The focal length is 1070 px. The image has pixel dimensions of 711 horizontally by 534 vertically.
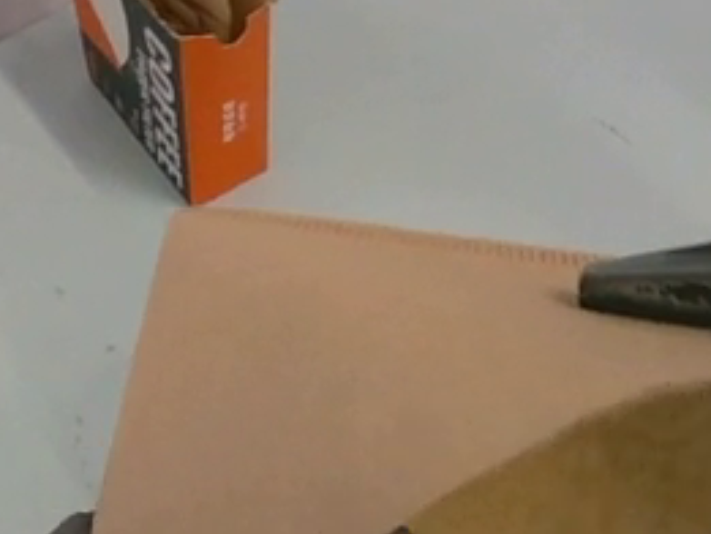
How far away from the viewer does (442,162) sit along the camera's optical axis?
67.4 centimetres

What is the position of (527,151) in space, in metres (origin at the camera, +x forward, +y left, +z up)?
(0.682, -0.103, 0.069)

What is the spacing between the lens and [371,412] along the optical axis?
0.136 meters

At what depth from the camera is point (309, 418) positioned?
13.8 centimetres

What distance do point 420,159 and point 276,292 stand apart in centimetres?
51.9

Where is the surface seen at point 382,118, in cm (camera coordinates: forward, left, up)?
(69.3, -1.5, 9.1)

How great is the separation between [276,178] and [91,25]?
0.144m

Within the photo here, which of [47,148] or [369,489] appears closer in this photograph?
[369,489]

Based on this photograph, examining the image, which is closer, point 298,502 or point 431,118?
point 298,502

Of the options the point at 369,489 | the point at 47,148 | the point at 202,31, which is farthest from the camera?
the point at 47,148

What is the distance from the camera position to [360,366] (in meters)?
0.143

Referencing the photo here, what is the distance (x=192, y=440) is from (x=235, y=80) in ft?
1.497

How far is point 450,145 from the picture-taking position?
68.1cm

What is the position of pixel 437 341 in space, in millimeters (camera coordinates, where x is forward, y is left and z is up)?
(147, -11, -10)

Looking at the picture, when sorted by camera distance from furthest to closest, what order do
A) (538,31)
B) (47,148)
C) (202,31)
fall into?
(538,31), (47,148), (202,31)

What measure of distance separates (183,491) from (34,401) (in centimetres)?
45.7

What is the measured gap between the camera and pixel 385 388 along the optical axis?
13.9 centimetres

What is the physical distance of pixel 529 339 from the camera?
0.148 meters

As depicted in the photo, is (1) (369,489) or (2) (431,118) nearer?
(1) (369,489)

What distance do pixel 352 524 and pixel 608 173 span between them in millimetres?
579

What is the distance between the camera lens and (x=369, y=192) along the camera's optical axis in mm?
657

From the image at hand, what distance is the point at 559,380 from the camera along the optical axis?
5.37 inches

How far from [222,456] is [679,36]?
0.671m
